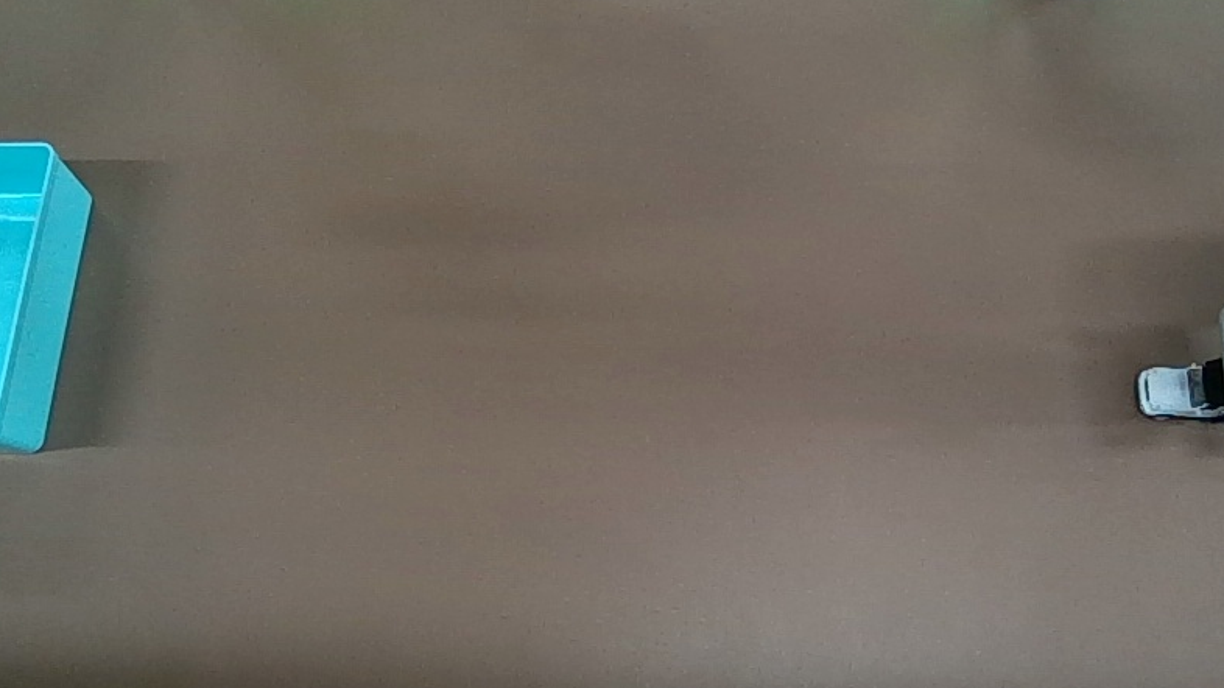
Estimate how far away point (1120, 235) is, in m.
1.14
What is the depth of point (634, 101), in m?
1.19
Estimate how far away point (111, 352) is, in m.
1.10
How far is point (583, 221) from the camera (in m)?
1.14
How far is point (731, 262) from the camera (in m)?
1.13
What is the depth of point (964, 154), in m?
1.17
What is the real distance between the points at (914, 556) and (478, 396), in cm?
47.8
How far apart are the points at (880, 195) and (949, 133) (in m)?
0.12
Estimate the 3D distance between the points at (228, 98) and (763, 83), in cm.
63.1
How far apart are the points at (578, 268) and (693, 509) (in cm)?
29.4
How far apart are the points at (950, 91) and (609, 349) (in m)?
0.51
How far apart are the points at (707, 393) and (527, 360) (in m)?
0.20
